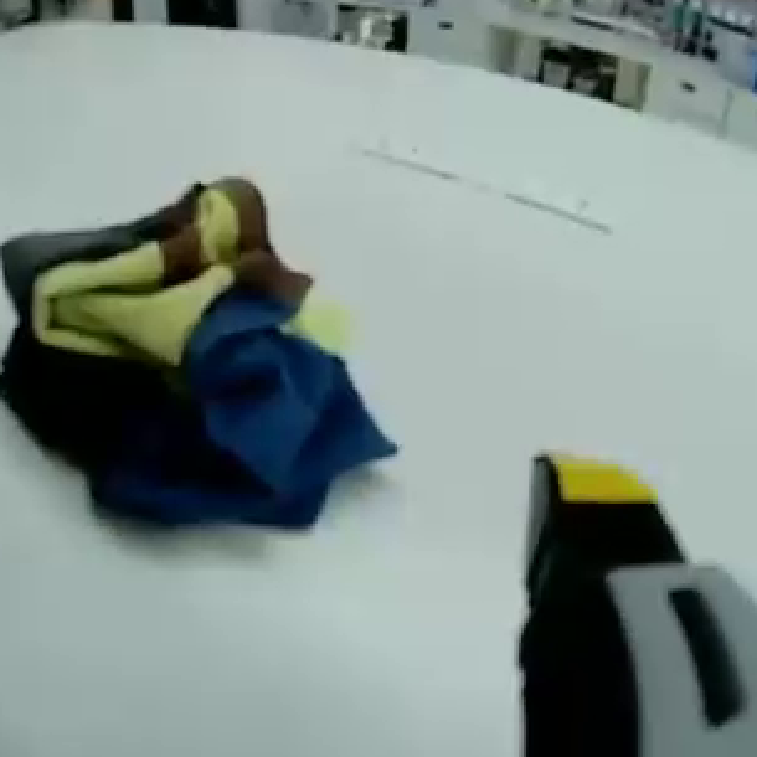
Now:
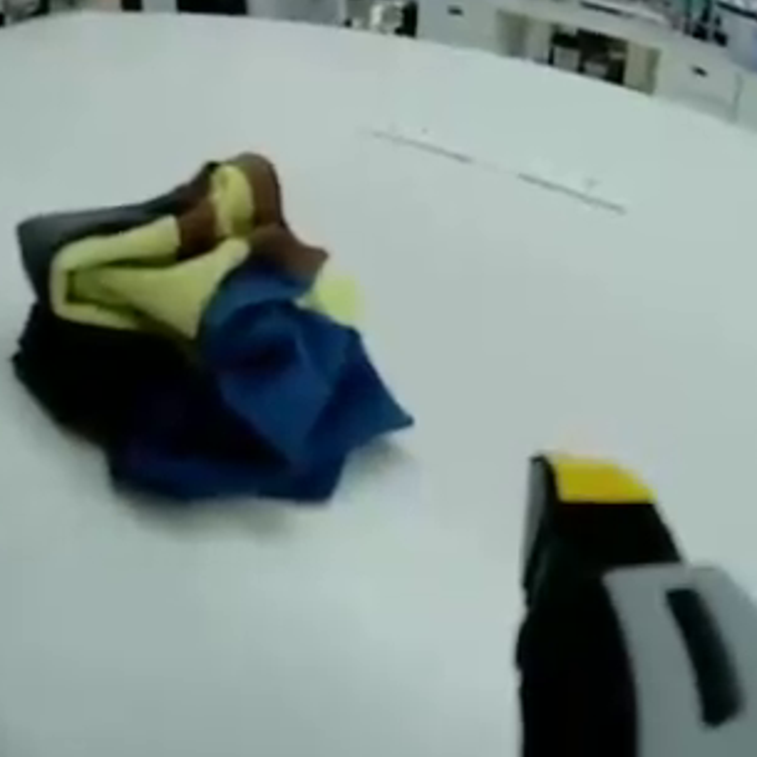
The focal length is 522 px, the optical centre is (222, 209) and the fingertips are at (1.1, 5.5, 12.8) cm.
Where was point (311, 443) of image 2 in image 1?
[295, 470]
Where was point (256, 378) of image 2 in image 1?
[240, 406]
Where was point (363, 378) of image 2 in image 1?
[348, 405]
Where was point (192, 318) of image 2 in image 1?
[176, 346]
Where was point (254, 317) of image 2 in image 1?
[238, 345]
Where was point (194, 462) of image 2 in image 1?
[178, 490]
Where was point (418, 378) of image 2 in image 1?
[405, 397]
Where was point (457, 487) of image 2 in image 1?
[445, 511]
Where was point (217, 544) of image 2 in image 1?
[201, 570]
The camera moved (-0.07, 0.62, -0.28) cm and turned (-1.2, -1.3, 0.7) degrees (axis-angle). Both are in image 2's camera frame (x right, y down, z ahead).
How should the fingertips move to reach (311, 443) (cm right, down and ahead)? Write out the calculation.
In image 1: (295, 470)
Lens distortion: too large to triangulate
Estimated depth ≈ 19.9 cm
Right of the camera ≈ 3.7 cm
Down from the camera ≈ 9.7 cm
From the fingertips = (right, down, depth) - fingertips = (3.7, 9.7, 19.9) - (1.1, 5.5, 12.8) = (2.6, 4.2, 7.1) cm
If I closed now, would that point be between the fingertips? no
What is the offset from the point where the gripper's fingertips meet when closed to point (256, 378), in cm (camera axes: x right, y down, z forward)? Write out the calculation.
In image 1: (240, 406)
Lens distortion: too large to triangulate
Estimated depth ≈ 19.9 cm
Right of the camera ≈ 1.4 cm
Down from the camera ≈ 6.7 cm
From the fingertips = (right, down, depth) - fingertips = (1.4, 6.7, 19.9) - (1.1, 5.5, 12.8) = (0.3, 1.2, 7.1) cm
If I closed now, would that point be between the fingertips? no
